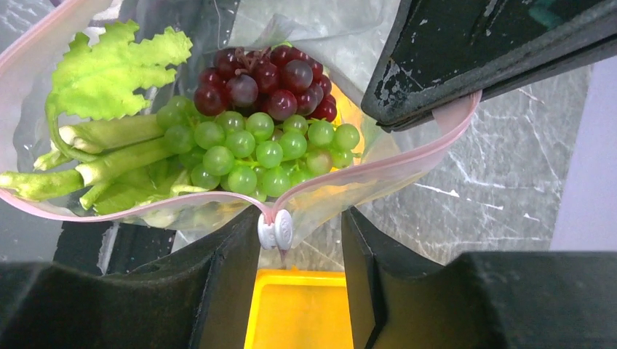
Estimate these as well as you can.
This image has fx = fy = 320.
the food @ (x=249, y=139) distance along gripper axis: 5.9 cm
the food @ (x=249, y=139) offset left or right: left 3.4 cm
